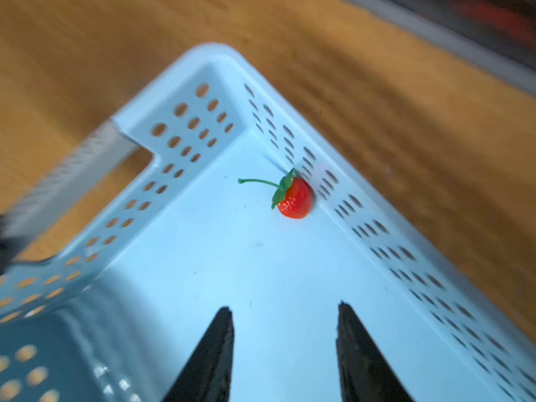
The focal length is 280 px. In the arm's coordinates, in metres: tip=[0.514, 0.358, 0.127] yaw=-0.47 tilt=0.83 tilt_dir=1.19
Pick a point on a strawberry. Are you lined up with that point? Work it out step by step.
Strawberry: pixel (292, 197)
Spot straight below the gripper: (289, 299)
Gap right in the picture ≈ 0.005 m
Gap up in the picture ≈ 0.062 m
Picture right, in the arm's axes = (cos(yaw), sin(yaw)) = (cos(-0.47), sin(-0.47)) = (0.892, -0.453)
Picture up, in the arm's axes = (-sin(yaw), cos(yaw)) = (0.453, 0.892)
Move = gap right · picture right + gap up · picture up = 0.005 · (0.892, -0.453) + 0.062 · (0.453, 0.892) = (0.033, 0.053) m
Goal = tip + move = (0.514, 0.358) + (0.033, 0.053) = (0.547, 0.411) m
Length of the move = √(0.033² + 0.053²) = 0.062 m
Lined up (within 0.02 m)? 0.062 ≥ 0.02, so no
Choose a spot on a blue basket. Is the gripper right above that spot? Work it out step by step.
Blue basket: pixel (76, 334)
Spot straight below the gripper: (289, 299)
Gap right in the picture ≈ -0.152 m
Gap up in the picture ≈ -0.023 m
Picture right, in the arm's axes = (cos(yaw), sin(yaw)) = (cos(-0.47), sin(-0.47)) = (0.892, -0.453)
Picture up, in the arm's axes = (-sin(yaw), cos(yaw)) = (0.453, 0.892)
Move = gap right · picture right + gap up · picture up = -0.152 · (0.892, -0.453) + (-0.023) · (0.453, 0.892) = (-0.146, 0.048) m
Goal = tip + move = (0.514, 0.358) + (-0.146, 0.048) = (0.368, 0.406) m
Length of the move = √((-0.146)² + 0.048²) = 0.154 m
Lined up (within 0.02 m)? 0.154 ≥ 0.02, so no
